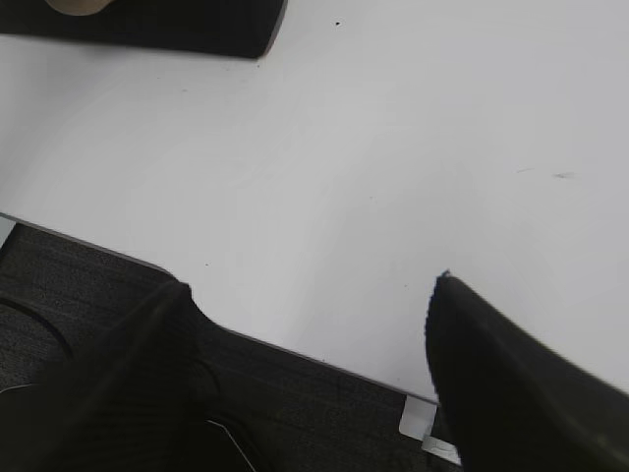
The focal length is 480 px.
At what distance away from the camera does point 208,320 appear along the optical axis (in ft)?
1.044

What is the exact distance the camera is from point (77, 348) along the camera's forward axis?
3.375 feet

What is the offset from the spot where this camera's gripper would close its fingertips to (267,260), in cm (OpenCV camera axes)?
(-3.1, 0.3, 19.9)

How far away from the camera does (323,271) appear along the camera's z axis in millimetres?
318

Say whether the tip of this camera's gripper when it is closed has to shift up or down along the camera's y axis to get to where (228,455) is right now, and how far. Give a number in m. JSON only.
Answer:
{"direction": "down", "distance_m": 0.379}

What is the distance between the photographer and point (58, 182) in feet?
1.121

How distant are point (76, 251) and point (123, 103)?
0.863 meters

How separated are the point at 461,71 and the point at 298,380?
745 mm

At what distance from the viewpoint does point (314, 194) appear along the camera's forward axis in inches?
13.32

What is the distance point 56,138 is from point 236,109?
0.132 m

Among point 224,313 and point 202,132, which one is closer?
point 224,313

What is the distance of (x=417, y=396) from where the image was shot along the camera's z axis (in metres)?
0.291

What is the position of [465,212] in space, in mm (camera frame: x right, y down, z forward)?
(102, -4, 333)

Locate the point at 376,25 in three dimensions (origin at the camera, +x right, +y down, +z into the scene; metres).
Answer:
(0.049, -0.157, 0.394)

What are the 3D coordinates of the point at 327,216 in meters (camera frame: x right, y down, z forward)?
(0.008, -0.001, 0.332)

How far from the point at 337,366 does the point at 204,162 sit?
169mm

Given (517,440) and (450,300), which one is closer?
(517,440)

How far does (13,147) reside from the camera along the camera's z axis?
0.353 m

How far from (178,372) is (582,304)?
0.286 meters

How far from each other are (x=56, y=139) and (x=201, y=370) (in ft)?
2.356

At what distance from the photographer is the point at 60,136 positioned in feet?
1.169

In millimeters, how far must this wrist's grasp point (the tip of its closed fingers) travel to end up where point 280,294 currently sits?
194

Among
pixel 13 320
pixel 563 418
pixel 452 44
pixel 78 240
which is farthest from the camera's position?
pixel 13 320

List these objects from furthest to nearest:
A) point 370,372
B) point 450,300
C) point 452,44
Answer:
point 452,44 → point 370,372 → point 450,300

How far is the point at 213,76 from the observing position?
0.377 metres

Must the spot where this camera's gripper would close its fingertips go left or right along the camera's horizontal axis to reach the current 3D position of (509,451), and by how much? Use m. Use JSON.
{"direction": "right", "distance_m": 0.032}

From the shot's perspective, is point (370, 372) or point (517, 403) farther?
point (370, 372)
